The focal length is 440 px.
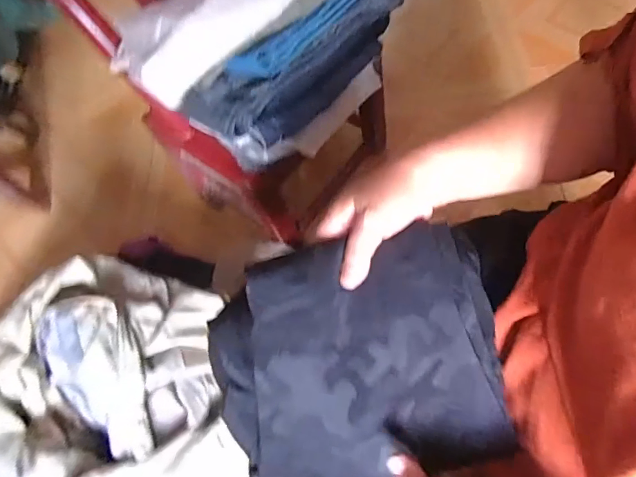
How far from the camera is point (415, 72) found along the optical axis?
109.6cm

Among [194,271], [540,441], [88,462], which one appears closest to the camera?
[540,441]

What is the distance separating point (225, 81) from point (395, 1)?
0.929ft

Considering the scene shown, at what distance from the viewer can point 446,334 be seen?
372 mm

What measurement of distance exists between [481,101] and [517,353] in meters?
0.844

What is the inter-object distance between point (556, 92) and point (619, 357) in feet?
0.731

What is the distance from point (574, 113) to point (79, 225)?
1.131 meters

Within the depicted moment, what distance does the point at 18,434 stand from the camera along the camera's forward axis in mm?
678

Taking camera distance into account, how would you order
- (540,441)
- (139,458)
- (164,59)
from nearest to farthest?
(540,441) < (164,59) < (139,458)

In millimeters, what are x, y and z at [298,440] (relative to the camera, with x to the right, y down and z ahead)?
(-13, 171, 397)

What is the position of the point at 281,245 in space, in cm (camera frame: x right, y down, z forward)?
(-6.5, 0.9, 88.2)

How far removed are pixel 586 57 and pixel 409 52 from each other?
2.902 feet

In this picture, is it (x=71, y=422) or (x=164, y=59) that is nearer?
(x=164, y=59)

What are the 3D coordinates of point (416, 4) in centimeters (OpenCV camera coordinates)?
(29.2, -68.8, 119.9)

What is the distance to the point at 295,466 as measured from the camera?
15.96 inches

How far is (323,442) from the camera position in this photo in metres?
0.396

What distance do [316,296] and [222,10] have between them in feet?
1.216

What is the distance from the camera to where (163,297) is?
732 mm

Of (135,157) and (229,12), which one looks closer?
(229,12)

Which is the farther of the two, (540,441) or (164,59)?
(164,59)

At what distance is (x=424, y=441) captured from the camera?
0.387 meters

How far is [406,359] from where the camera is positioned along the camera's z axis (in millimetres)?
378

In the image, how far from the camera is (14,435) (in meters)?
0.676
